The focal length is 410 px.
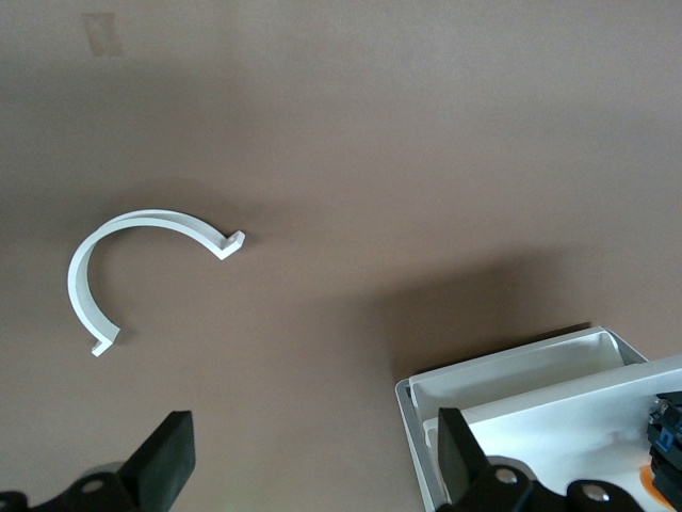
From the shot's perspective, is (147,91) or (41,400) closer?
(147,91)

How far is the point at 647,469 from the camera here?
420 millimetres

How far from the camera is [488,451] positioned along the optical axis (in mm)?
441

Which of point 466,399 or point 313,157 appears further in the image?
point 466,399

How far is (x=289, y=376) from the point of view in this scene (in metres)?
0.492

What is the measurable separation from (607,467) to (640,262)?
23.4 cm

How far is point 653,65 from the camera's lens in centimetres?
38.5

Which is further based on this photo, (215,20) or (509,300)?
(509,300)

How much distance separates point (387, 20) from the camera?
34.0cm

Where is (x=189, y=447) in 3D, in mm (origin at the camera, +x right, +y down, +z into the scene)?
(-56, 67, 147)

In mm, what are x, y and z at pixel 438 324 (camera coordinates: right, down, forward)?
(111, 75, 487)

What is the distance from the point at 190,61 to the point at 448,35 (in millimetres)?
217

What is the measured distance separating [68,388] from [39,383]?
0.029m

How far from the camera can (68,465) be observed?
50.7 centimetres

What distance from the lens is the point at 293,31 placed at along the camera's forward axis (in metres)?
0.334

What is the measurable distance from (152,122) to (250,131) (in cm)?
8.2

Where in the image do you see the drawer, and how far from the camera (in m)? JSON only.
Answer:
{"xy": [512, 373], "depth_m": 0.506}

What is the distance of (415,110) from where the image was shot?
1.229ft
